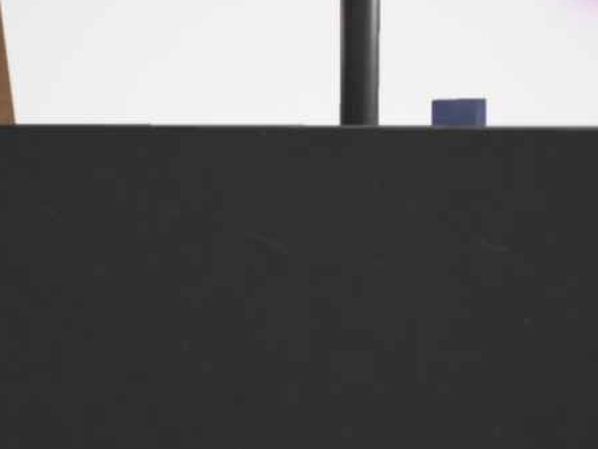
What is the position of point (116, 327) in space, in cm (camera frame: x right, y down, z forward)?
(-11.5, 6.5, 40.8)

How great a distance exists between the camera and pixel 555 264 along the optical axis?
0.774 ft

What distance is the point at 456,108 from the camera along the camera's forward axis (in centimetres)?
215.5

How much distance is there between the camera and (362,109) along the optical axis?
0.772 metres

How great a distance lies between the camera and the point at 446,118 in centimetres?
218.2

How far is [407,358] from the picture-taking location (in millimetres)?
283

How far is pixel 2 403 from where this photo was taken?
1.698ft

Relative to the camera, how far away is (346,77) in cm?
77.3

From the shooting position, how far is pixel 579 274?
231mm

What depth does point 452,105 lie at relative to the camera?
2.162 meters
